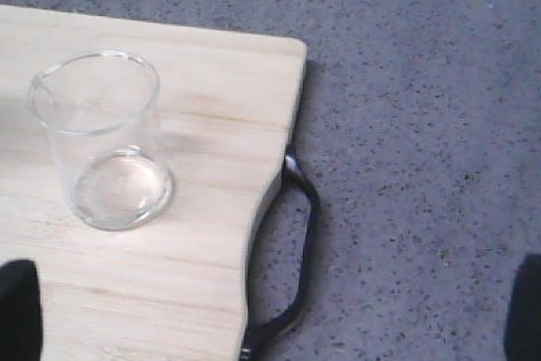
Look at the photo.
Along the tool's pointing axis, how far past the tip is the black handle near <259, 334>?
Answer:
0.110 m
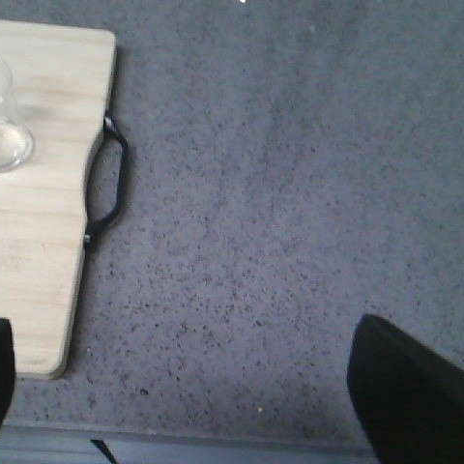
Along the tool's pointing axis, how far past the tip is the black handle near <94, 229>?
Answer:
0.197 m
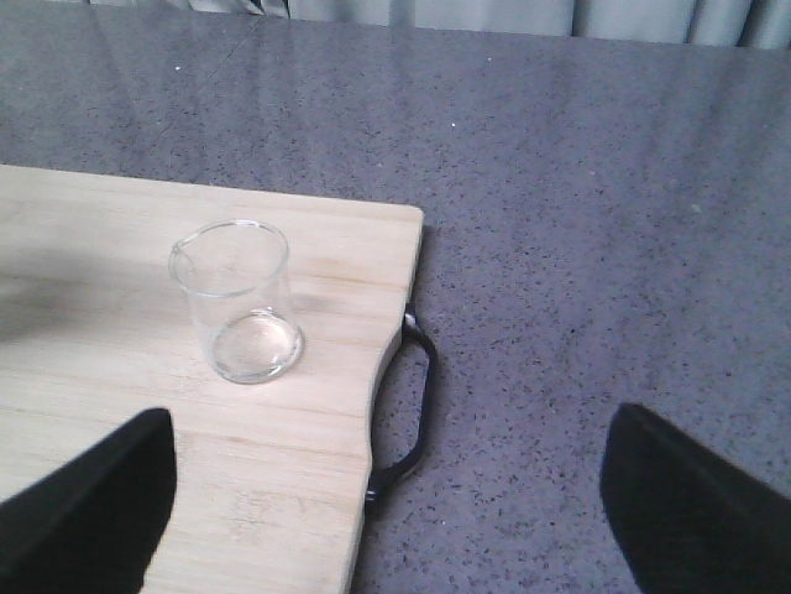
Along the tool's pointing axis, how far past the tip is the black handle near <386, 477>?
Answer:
0.110 m
